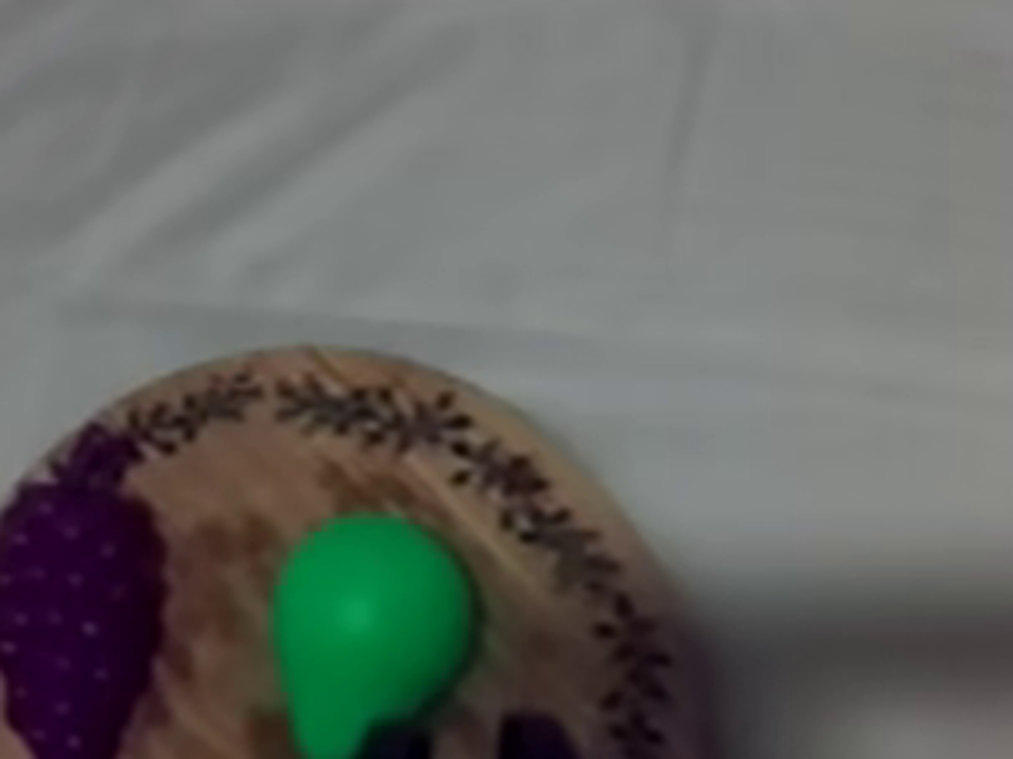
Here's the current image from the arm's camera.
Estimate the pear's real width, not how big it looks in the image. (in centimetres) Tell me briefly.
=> I'd estimate 7.0 cm.
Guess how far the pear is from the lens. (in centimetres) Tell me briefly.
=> It's about 38.9 cm away.
